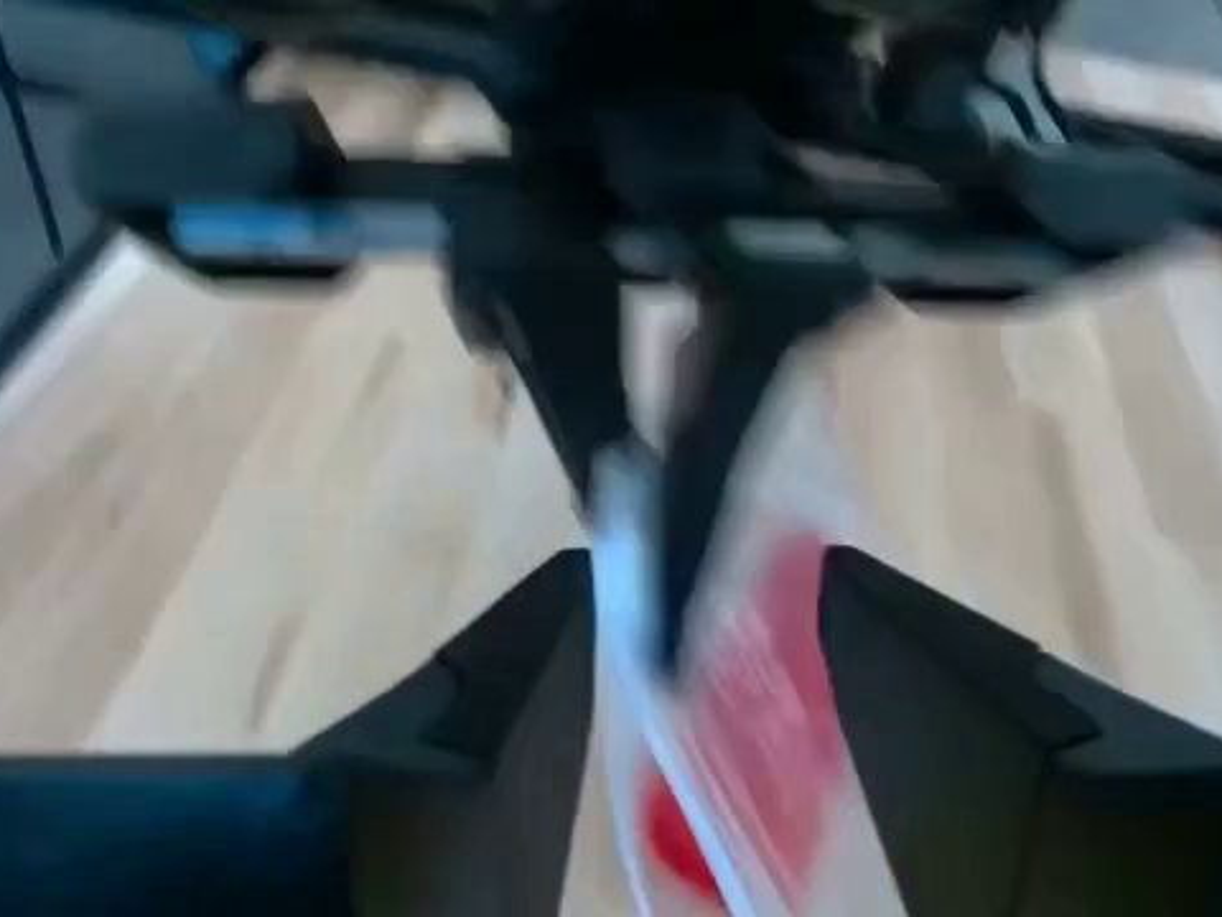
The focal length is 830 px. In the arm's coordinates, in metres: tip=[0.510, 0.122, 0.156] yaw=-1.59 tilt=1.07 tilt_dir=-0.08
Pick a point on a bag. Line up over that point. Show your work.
Bag: at (632, 574)
Where the gripper would land: (611, 888)
Gap right in the image ≈ -0.008 m (as if seen from straight overhead; perspective puts the point's pixel right of the landing spot)
Gap up in the image ≈ 0.021 m
Image right, in the arm's axes = (cos(yaw), sin(yaw)) = (cos(-1.59), sin(-1.59)) = (-0.019, -1.000)
Image up, in the arm's axes = (-sin(yaw), cos(yaw)) = (1.000, -0.019)
Move = gap right · image right + gap up · image up = -0.008 · (-0.019, -1.000) + 0.021 · (1.000, -0.019) = (0.021, 0.008) m
Target = tip + move = (0.510, 0.122) + (0.021, 0.008) = (0.531, 0.130) m
Distance to move = √(0.021² + 0.008²) = 0.022 m
Lined up to begin with (within 0.02 m)? 0.022 ≥ 0.02, so no
